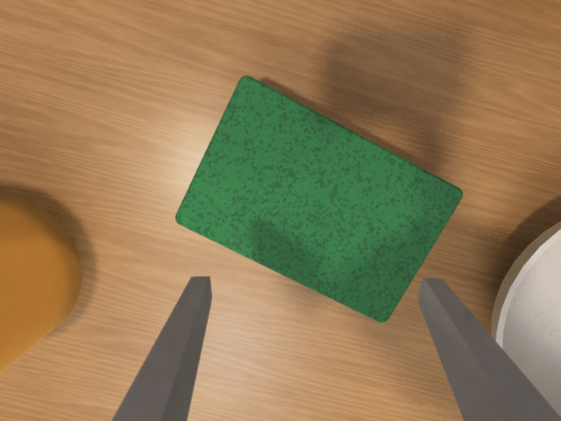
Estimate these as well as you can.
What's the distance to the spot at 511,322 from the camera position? approx. 20.4 centimeters
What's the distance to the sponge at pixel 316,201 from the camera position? approx. 16.6 centimeters
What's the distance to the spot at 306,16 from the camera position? approx. 18.3 centimeters
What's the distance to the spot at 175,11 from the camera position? approx. 18.2 centimeters
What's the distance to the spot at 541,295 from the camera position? approx. 20.4 centimeters
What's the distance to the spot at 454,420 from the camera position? approx. 22.3 centimeters
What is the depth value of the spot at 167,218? approx. 20.0 centimeters
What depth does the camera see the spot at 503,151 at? approx. 19.5 centimeters
